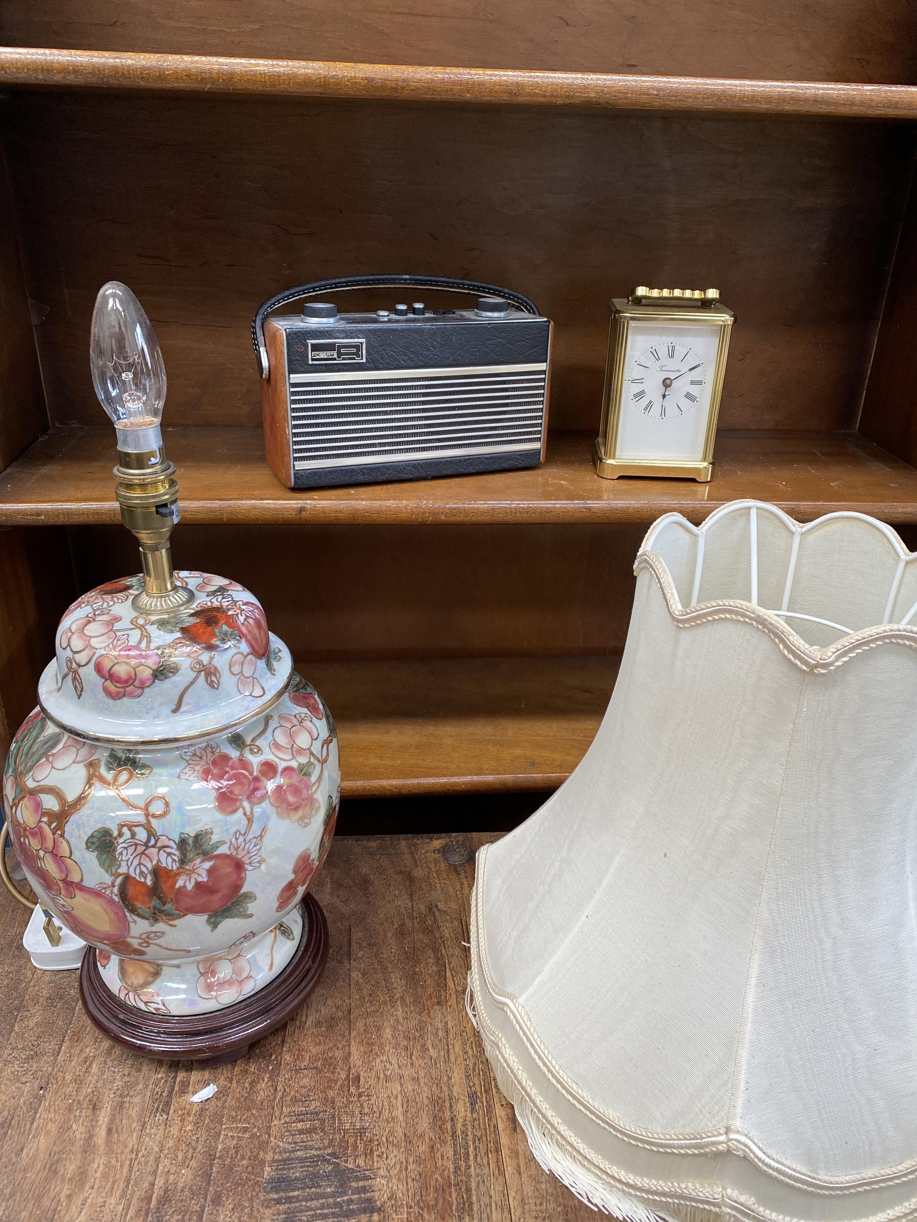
> Depth of the clock white dial located at (666,390) from the viewer?
A: 885 millimetres
B: 1648 millimetres
A
> Please check if the clock white dial located at (666,390)'s width goes beyond 200 millimetres.
A: No
B: Yes
A
> Compute the real length of the brass lamp fitting located at (152,524).
A: 22 millimetres
B: 45 millimetres
C: 92 millimetres
D: 185 millimetres
C
> What does the portable radio located at (401,385) measure lengthwise?
A: 324 millimetres
B: 208 millimetres
C: 134 millimetres
D: 505 millimetres
B
> Report the depth value at the lamp lid located at (163,664).
A: 672 millimetres
B: 1231 millimetres
C: 367 millimetres
A
